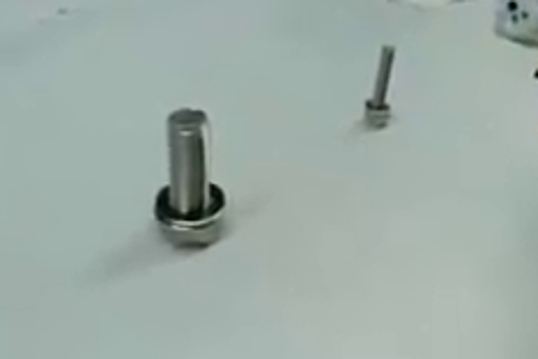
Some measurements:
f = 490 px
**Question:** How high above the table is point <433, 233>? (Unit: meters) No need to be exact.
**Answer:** Its height is 0.00 m.

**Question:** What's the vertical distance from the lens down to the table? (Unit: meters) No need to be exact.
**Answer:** It's 0.18 m up.

